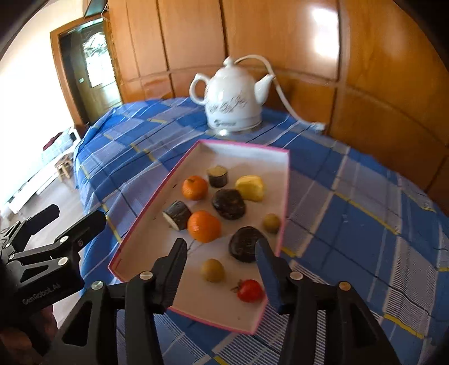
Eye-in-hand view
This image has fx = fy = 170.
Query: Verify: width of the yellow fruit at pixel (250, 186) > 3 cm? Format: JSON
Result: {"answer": true}
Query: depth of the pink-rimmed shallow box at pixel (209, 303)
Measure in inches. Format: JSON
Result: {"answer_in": 6.7}
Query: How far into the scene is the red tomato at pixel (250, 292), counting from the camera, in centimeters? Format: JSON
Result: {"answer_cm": 15.5}
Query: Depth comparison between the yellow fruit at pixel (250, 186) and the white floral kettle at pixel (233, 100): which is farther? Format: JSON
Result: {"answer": "white floral kettle"}
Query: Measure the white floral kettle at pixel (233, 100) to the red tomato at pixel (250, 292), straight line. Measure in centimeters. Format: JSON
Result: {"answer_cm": 37.8}
